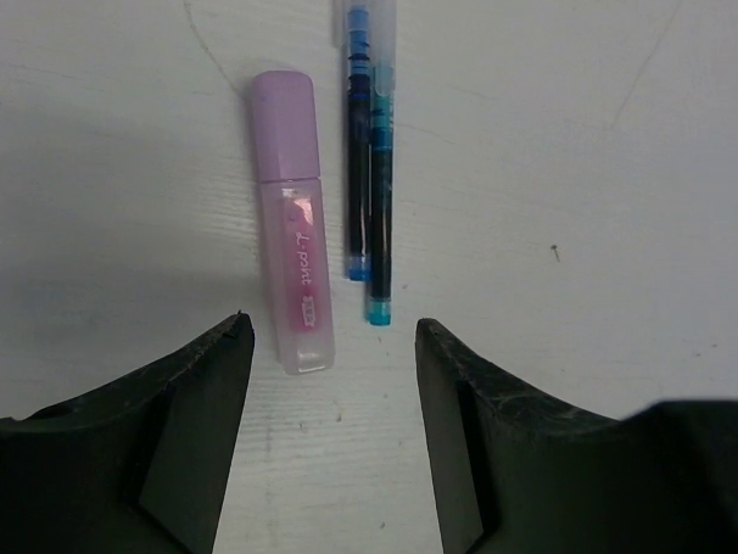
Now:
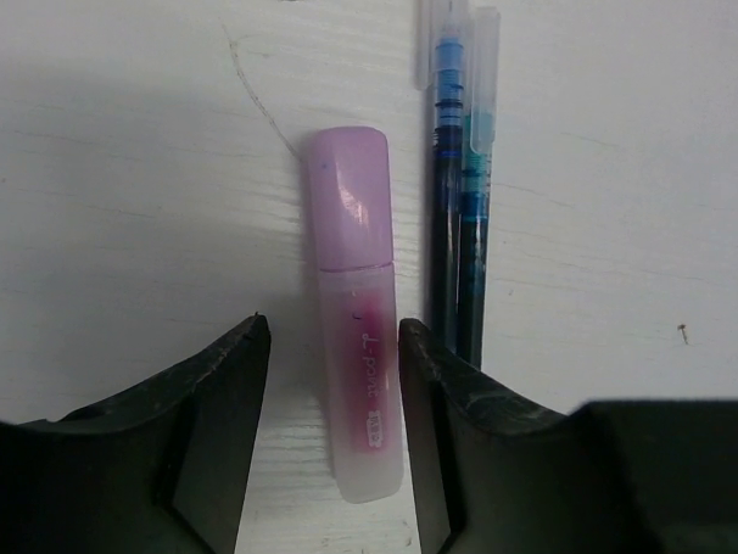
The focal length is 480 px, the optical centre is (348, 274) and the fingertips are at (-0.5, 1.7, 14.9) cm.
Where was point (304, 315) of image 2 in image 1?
[249, 224]
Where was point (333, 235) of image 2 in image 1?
[271, 154]
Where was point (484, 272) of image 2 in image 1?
[390, 191]
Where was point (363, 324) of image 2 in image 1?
[297, 225]
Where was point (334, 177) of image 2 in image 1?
[272, 108]
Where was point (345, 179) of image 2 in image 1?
[280, 111]
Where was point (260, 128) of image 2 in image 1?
[209, 71]
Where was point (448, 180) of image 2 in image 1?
[360, 117]
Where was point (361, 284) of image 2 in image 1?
[294, 192]
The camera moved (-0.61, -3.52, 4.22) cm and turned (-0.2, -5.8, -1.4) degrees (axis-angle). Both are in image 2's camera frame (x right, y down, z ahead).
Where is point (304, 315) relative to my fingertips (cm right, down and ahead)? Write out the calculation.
Same point in image 1: (249, 224)
Lens distortion: small
With the camera's turn undone = (249, 224) rotated by (0.2, 5.8, 1.4) degrees = (300, 221)
Disparity in y = 221 - 315 = -94 px
Pixels from centre = 221 - 274 = -53 px
Depth = (focal length · move down - pixels from centre · move ahead) / disparity = (480 · (-3.52) - (-53) · 4.22) / (-94) = (-1689.6 - (-223.66)) / (-94) = -1465.94 / (-94) = 15.6 cm
Right of the camera = (x - centre x) · depth / focal length = (304 - 348) · 15.6 / 480 = -1.4 cm
Down from the camera = (y - centre y) · depth / focal length = (315 - 274) · 15.6 / 480 = 1.3 cm
Offset = (right, down, depth) - fingertips = (-1.4, 1.3, 15.6) - (-0.5, 1.7, 14.9) = (-0.9, -0.4, 0.7) cm
Between the fingers? maybe
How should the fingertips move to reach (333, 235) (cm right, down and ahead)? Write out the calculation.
Same point in image 1: (271, 154)
Lens distortion: small
With the camera's turn undone = (271, 154) rotated by (0.2, 5.8, 1.4) degrees = (323, 152)
Disparity in y = 152 - 235 = -83 px
Pixels from centre = 152 - 274 = -122 px
Depth = (focal length · move down - pixels from centre · move ahead) / disparity = (480 · (-3.52) - (-122) · 4.22) / (-83) = (-1689.6 - (-514.84)) / (-83) = -1174.76 / (-83) = 14.2 cm
Right of the camera = (x - centre x) · depth / focal length = (333 - 348) · 14.2 / 480 = -0.4 cm
Down from the camera = (y - centre y) · depth / focal length = (235 - 274) · 14.2 / 480 = -1.2 cm
Offset = (right, down, depth) - fingertips = (-0.4, -1.2, 14.2) - (-0.5, 1.7, 14.9) = (0.1, -2.9, -0.7) cm
Between the fingers? no
